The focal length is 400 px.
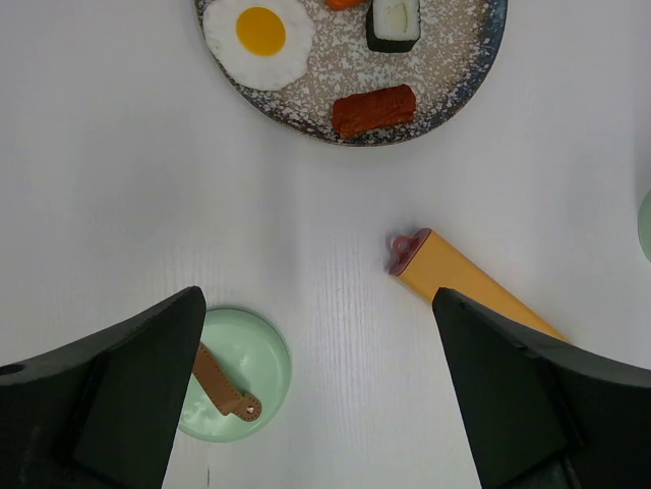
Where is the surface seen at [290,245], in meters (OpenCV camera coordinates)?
(-0.031, -0.003, 0.341)

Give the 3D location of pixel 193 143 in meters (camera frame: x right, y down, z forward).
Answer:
(-0.111, -0.087, 0.329)

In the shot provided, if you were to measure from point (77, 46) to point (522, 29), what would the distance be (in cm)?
39.2

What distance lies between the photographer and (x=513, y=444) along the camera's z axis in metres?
0.093

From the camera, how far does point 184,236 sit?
0.328 m

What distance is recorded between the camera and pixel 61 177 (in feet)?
1.032

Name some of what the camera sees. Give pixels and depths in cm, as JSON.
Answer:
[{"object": "reddish-brown sausage", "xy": [373, 110], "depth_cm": 32.2}, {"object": "grey speckled plate", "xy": [335, 66], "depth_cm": 33.9}, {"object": "long orange-yellow bar", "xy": [458, 275], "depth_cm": 33.5}]

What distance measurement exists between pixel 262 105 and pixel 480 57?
0.652ft

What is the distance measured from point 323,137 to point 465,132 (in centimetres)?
13.6

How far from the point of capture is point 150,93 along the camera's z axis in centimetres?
32.4

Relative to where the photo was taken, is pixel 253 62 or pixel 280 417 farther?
pixel 280 417

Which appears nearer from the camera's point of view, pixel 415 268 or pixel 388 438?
pixel 415 268

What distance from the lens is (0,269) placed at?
30.8cm

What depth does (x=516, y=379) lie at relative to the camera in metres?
0.092

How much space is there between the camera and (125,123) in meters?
0.321

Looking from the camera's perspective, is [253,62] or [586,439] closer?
[586,439]

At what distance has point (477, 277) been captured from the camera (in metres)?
0.338

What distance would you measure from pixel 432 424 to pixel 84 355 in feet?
1.118
